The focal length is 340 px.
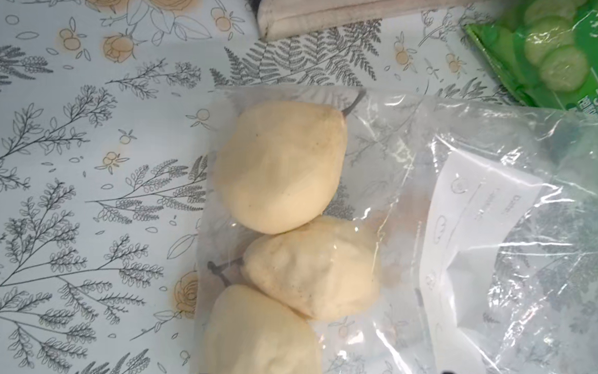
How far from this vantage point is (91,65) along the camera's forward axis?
0.233m

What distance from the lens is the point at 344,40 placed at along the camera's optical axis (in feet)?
0.956

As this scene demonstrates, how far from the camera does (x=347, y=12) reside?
0.273 meters

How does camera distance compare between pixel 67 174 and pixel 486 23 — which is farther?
pixel 486 23

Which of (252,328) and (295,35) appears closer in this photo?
(252,328)

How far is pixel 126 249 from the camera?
0.228 m

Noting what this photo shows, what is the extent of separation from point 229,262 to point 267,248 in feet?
0.177

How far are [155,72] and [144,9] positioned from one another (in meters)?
0.041

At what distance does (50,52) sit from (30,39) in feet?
0.039

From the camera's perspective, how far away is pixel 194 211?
0.242 metres

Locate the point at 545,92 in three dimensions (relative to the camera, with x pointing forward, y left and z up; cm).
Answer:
(30.3, -22.4, 8.0)

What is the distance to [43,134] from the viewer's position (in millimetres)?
221

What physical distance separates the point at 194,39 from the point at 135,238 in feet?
0.445

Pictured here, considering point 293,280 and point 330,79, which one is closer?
point 293,280

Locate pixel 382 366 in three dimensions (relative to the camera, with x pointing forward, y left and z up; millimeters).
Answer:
(270, -67, -135)

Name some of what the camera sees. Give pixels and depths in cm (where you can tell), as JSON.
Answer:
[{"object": "white label", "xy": [476, 210], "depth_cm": 18.2}, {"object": "bag", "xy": [541, 315]}]

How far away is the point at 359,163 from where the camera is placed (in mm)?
283

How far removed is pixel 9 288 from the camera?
20.9 cm
